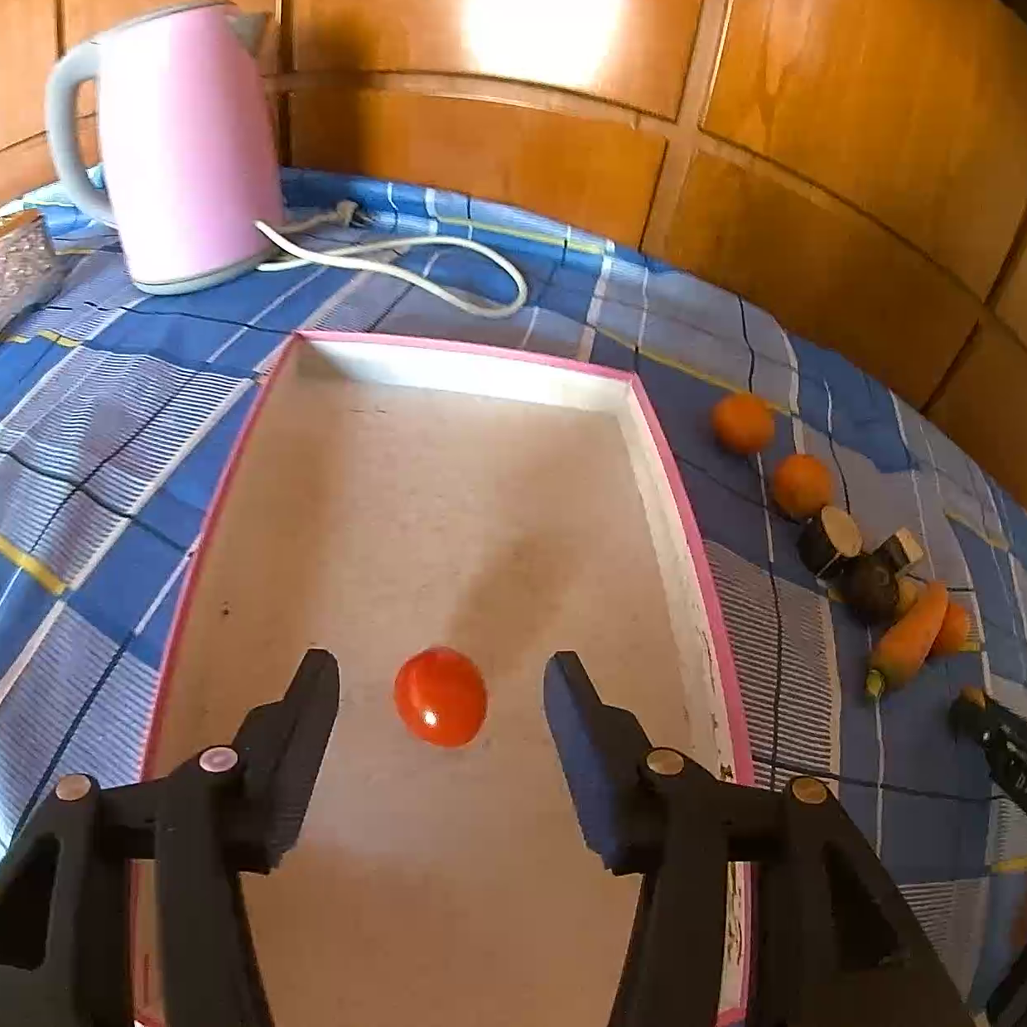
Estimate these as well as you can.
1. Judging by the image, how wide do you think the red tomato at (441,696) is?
My estimate is 28 millimetres.
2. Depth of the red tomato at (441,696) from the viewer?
Roughly 146 millimetres.
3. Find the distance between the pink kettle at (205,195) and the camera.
About 288 millimetres.
